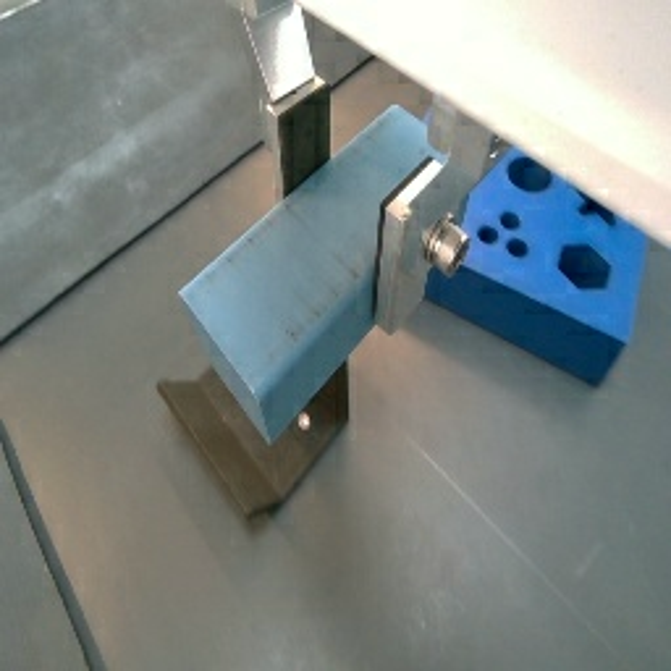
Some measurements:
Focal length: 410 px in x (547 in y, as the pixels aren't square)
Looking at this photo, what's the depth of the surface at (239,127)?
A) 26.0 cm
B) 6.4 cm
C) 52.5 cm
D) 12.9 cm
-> C
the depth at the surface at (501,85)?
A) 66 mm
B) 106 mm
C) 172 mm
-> A
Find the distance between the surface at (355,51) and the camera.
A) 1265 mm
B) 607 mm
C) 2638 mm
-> B
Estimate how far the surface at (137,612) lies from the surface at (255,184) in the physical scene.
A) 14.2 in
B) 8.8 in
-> A
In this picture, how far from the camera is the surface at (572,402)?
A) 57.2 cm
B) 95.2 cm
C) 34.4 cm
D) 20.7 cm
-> C
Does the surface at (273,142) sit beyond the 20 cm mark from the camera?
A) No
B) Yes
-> A
